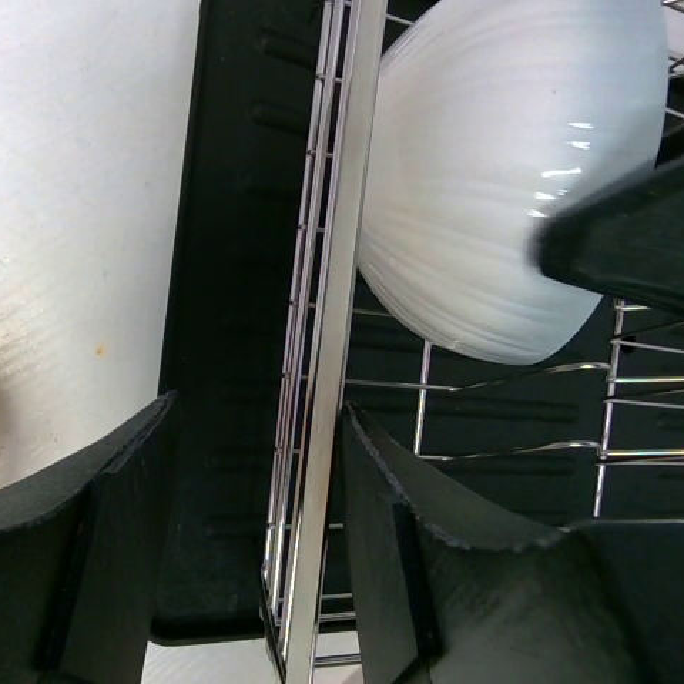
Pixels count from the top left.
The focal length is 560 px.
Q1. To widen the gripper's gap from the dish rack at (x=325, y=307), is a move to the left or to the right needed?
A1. left

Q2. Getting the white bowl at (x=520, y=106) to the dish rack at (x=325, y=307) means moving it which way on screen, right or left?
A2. left

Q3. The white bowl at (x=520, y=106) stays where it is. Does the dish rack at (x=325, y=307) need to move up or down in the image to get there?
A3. up

